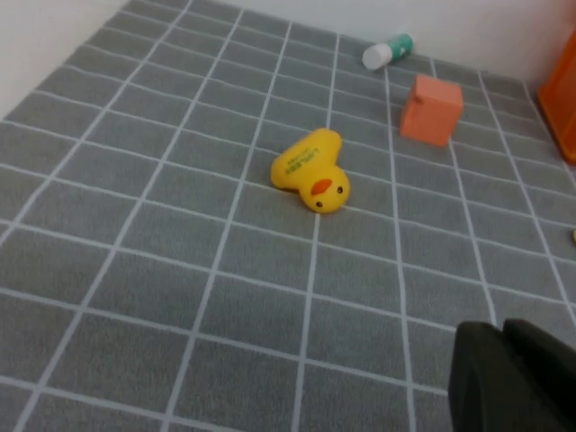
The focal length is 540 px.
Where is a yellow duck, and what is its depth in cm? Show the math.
Location: (310, 167)
Opposite edges: (302, 138), (316, 211)
Size in pixels = √((316 − 302)² + (211 − 138)²) = 74 px
Physical size ≈ 4.3 cm
Depth = focal length × physical size ÷ size in pixels = 540 × 4.3 ÷ 74 = 31.4 cm
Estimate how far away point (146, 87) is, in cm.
37.9
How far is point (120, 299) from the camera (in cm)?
23.9
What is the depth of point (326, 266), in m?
0.28
